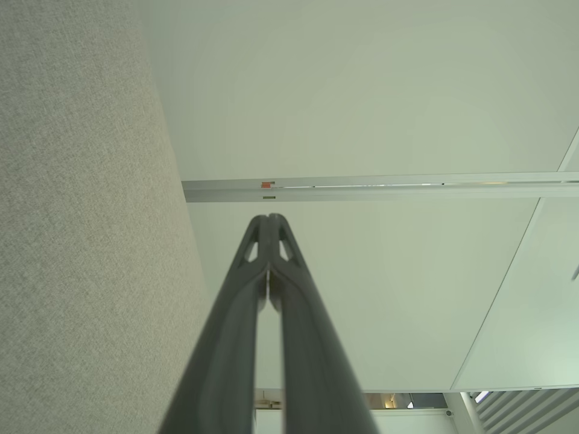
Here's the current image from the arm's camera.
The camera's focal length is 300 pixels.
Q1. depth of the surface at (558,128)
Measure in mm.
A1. 714 millimeters, roughly.

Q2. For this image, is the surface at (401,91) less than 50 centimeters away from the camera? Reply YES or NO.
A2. NO.

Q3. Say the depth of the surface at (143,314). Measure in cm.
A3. That's 29.8 centimeters.

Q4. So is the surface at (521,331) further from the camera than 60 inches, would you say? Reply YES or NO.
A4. NO.

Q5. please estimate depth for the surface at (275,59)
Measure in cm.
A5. The depth is 61.4 centimeters.

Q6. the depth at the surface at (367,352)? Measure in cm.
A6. Maybe 110.3 centimeters.

